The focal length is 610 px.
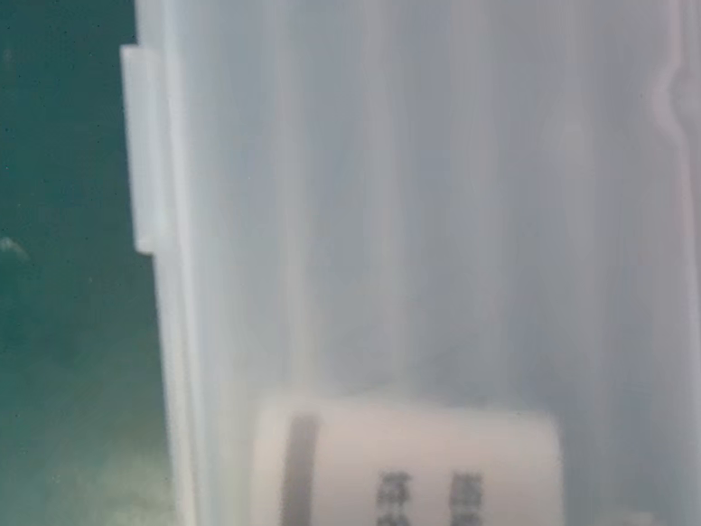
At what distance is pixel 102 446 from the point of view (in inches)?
6.34

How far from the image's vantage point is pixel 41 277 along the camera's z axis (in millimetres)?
168

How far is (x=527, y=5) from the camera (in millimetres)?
97

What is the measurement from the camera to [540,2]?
9.8 cm

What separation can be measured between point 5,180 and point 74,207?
18 mm

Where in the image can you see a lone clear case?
(426, 208)

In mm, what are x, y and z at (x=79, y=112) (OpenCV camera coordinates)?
(-65, -33, 171)

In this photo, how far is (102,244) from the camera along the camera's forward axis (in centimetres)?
16.6

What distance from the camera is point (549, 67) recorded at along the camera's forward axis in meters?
0.096

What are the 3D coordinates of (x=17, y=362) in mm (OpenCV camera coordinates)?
(-82, 25, 167)

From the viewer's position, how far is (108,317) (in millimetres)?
164

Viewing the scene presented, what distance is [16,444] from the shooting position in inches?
6.49
